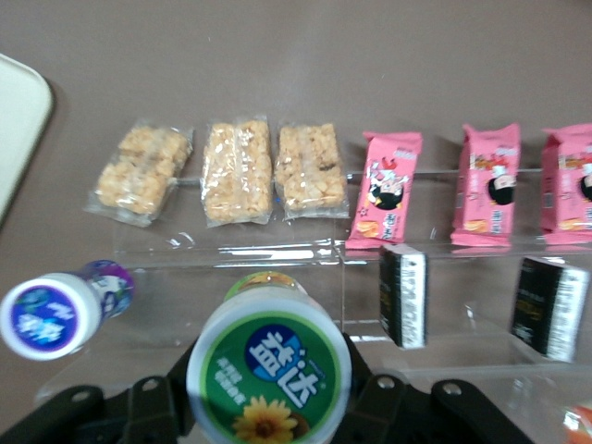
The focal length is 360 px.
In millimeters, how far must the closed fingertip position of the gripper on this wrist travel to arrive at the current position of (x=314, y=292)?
256

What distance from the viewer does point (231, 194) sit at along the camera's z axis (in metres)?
0.356

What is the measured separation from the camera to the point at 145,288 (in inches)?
15.83

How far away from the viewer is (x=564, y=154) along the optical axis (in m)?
0.344

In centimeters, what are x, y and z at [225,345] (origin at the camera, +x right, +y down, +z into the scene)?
(-2.4, 3.9, 11.4)

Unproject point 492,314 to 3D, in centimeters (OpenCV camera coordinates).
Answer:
(22.8, 11.0, 41.9)

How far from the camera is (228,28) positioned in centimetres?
39.3

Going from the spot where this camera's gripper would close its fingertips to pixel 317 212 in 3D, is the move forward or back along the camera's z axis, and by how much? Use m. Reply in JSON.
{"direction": "forward", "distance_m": 0.196}

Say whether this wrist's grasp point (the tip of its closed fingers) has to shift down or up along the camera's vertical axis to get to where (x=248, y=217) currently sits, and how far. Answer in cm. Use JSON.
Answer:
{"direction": "up", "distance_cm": 5.8}

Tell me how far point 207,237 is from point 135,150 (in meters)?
0.118

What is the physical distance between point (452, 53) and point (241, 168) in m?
0.276

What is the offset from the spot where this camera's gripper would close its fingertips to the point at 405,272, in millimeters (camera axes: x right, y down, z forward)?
(88, -16, 111)

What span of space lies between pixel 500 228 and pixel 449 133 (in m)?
0.128

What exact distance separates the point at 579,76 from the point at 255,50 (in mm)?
375

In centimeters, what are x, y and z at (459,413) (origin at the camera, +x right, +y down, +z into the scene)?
(4.0, 4.8, 8.9)

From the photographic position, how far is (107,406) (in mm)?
101

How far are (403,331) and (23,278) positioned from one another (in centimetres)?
41.0

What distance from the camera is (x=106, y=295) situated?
0.264 m

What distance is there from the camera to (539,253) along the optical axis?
36.5 centimetres

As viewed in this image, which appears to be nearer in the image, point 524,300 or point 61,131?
point 524,300

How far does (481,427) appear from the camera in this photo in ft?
0.273

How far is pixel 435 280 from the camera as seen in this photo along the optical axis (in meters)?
0.415

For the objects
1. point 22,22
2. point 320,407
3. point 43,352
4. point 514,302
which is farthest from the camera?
point 22,22

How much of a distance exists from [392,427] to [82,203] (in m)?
0.414

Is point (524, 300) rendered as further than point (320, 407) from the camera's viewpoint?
Yes

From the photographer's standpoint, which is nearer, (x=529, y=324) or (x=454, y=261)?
(x=529, y=324)

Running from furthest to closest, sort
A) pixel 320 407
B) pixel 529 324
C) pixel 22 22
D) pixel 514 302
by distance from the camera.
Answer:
pixel 22 22
pixel 514 302
pixel 529 324
pixel 320 407
